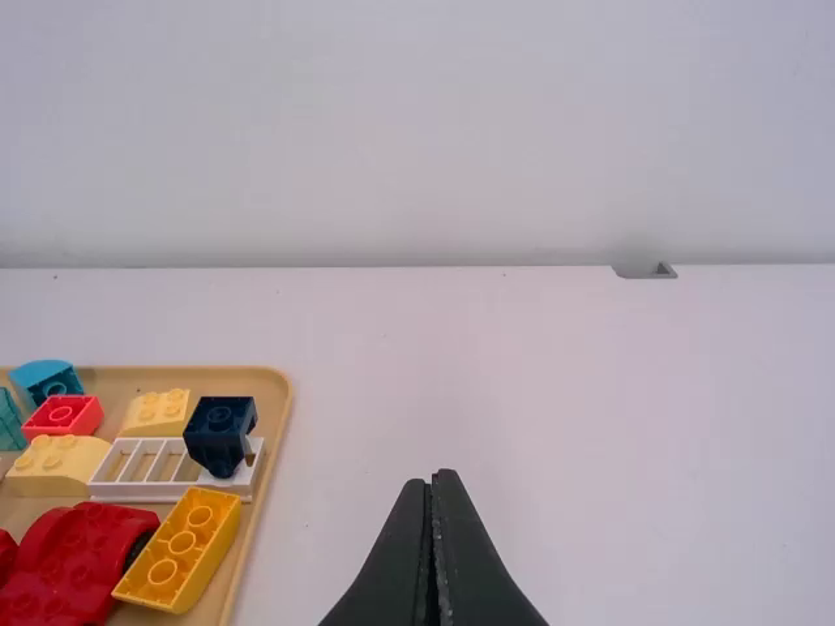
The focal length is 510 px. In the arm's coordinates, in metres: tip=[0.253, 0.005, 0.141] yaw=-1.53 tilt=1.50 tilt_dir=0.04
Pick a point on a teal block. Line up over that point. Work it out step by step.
Teal block: at (8, 421)
Spot straight below the gripper: below the image
Offset right in the image ≈ -0.280 m
Offset up in the image ≈ 0.189 m
Image right, in the arm's axes = (cos(yaw), sin(yaw)) = (cos(-1.53), sin(-1.53)) = (0.041, -0.999)
Image up, in the arm's axes = (-sin(yaw), cos(yaw)) = (0.999, 0.041)
Move = offset right × image right + offset up × image up = -0.280 × (0.041, -0.999) + 0.189 × (0.999, 0.041) = (0.177, 0.287) m
Goal = tip + move = (0.253, 0.005) + (0.177, 0.287) = (0.430, 0.292) m
Distance to move = √(0.177² + 0.287²) = 0.337 m
Already lined up (within 0.02 m)? 0.337 ≥ 0.02, so no
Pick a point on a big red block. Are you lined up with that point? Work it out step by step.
Big red block: at (85, 566)
Spot straight below the gripper: below the image
Offset right in the image ≈ -0.170 m
Offset up in the image ≈ 0.087 m
Image right, in the arm's axes = (cos(yaw), sin(yaw)) = (cos(-1.53), sin(-1.53)) = (0.041, -0.999)
Image up, in the arm's axes = (-sin(yaw), cos(yaw)) = (0.999, 0.041)
Move = offset right × image right + offset up × image up = -0.170 × (0.041, -0.999) + 0.087 × (0.999, 0.041) = (0.080, 0.173) m
Goal = tip + move = (0.253, 0.005) + (0.080, 0.173) = (0.333, 0.178) m
Distance to move = √(0.080² + 0.173²) = 0.191 m
Lined up (within 0.02 m)? 0.191 ≥ 0.02, so no
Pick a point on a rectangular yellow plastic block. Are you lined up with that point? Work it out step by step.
Rectangular yellow plastic block: at (193, 560)
Spot straight below the gripper: below the image
Offset right in the image ≈ -0.119 m
Offset up in the image ≈ 0.093 m
Image right, in the arm's axes = (cos(yaw), sin(yaw)) = (cos(-1.53), sin(-1.53)) = (0.041, -0.999)
Image up, in the arm's axes = (-sin(yaw), cos(yaw)) = (0.999, 0.041)
Move = offset right × image right + offset up × image up = -0.119 × (0.041, -0.999) + 0.093 × (0.999, 0.041) = (0.088, 0.123) m
Goal = tip + move = (0.253, 0.005) + (0.088, 0.123) = (0.341, 0.128) m
Distance to move = √(0.088² + 0.123²) = 0.151 m
Lined up (within 0.02 m)? 0.151 ≥ 0.02, so no
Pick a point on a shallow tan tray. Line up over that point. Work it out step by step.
Shallow tan tray: at (275, 415)
Spot straight below the gripper: below the image
Offset right in the image ≈ -0.112 m
Offset up in the image ≈ 0.218 m
Image right, in the arm's axes = (cos(yaw), sin(yaw)) = (cos(-1.53), sin(-1.53)) = (0.041, -0.999)
Image up, in the arm's axes = (-sin(yaw), cos(yaw)) = (0.999, 0.041)
Move = offset right × image right + offset up × image up = -0.112 × (0.041, -0.999) + 0.218 × (0.999, 0.041) = (0.213, 0.121) m
Goal = tip + move = (0.253, 0.005) + (0.213, 0.121) = (0.466, 0.126) m
Distance to move = √(0.213² + 0.121²) = 0.245 m
Already lined up (within 0.02 m)? 0.245 ≥ 0.02, so no
